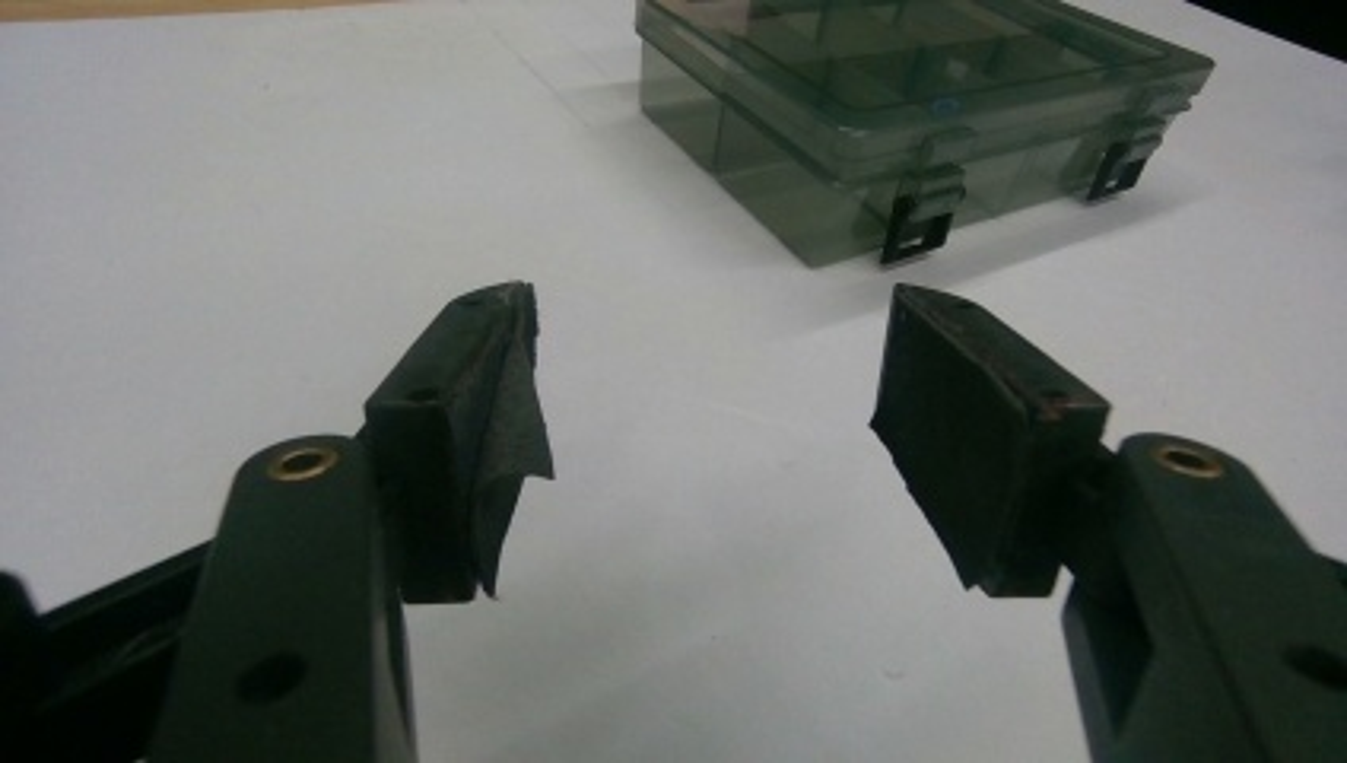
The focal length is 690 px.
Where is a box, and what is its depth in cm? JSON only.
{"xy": [884, 119], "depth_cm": 20.8}
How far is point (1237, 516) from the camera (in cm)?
6.5
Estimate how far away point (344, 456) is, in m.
0.07
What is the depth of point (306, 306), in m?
0.20
